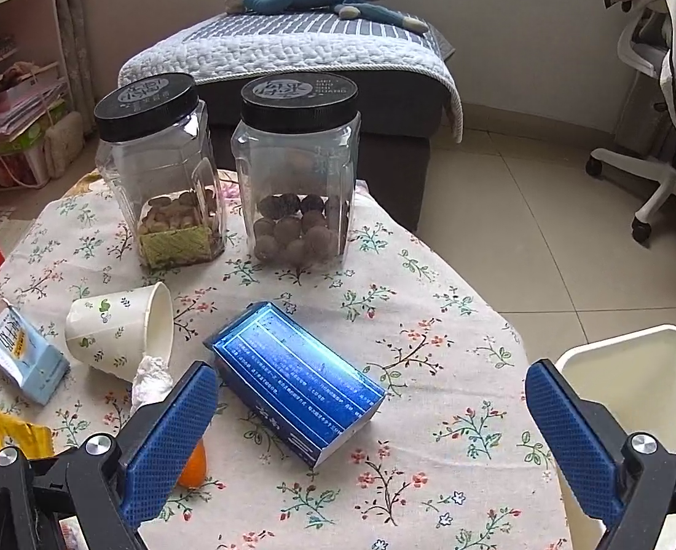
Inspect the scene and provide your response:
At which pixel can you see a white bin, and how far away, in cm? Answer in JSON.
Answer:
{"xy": [651, 400], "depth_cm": 32.4}

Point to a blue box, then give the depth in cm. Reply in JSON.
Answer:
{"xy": [300, 382], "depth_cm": 23.1}

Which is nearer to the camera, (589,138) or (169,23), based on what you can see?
(169,23)

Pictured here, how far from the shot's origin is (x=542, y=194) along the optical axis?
0.897 m

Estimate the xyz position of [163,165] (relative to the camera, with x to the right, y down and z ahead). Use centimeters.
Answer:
(-14.1, -8.5, 27.0)

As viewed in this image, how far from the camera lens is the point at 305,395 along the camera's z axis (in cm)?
22.5

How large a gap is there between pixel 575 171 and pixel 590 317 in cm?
60.7

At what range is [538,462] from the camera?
0.222m

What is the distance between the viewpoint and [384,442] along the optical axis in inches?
9.53

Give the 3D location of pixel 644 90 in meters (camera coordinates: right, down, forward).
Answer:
(1.008, -0.614, 0.842)

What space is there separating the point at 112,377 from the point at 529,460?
328 mm

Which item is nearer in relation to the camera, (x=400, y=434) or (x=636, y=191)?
(x=400, y=434)

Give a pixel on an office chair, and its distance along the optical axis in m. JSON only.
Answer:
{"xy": [668, 179], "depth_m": 0.777}

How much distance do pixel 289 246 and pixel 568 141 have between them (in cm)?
124.3

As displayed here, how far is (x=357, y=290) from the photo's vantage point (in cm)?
32.8

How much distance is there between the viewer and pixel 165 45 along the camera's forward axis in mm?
542

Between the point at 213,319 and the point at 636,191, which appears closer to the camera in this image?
the point at 213,319

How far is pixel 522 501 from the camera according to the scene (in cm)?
20.3

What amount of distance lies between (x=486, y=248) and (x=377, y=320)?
1.741 ft

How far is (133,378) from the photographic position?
24.0 cm
